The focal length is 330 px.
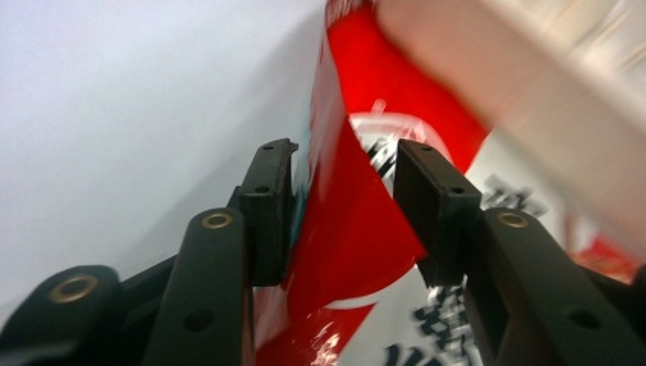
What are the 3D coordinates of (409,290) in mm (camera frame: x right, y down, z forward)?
(29, 36, 111)

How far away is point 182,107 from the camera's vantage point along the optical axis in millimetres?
124

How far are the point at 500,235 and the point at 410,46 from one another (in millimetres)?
113

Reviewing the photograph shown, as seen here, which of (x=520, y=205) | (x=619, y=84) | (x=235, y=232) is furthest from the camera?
(x=520, y=205)

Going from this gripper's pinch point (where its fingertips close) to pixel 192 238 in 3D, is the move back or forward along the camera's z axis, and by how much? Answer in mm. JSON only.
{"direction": "back", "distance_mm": 41}

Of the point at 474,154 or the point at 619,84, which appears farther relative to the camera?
the point at 474,154

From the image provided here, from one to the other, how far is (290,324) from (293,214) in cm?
2.9

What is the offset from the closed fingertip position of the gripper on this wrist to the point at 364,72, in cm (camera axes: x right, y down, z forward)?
(1.3, -4.2, 3.3)

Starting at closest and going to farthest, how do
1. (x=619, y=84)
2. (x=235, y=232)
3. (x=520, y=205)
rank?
(x=235, y=232)
(x=619, y=84)
(x=520, y=205)

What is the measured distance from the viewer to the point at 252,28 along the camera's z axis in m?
0.146

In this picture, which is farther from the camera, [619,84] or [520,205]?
[520,205]

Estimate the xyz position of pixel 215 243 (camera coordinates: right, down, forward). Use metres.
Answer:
(-0.021, 0.012, 0.066)

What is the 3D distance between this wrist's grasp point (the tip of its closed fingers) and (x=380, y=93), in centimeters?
4.9

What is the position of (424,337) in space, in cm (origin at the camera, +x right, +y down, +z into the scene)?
(3.3, 5.0, 10.6)

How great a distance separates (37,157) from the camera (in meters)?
0.105

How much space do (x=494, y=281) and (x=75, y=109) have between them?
0.451 ft

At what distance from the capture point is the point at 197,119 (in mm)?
124

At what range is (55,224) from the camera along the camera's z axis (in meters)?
0.100

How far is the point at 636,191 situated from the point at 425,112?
0.292 feet

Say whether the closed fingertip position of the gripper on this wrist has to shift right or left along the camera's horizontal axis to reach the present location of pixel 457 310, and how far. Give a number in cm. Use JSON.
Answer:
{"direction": "right", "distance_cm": 4.1}

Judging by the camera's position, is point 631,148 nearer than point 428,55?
Yes

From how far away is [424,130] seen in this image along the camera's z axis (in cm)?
13.7

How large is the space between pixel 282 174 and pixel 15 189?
0.085 metres

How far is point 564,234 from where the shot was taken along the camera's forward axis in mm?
136

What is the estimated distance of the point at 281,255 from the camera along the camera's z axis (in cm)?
8.1

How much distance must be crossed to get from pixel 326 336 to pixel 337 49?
0.112 metres

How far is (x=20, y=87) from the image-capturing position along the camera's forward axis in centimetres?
11.2
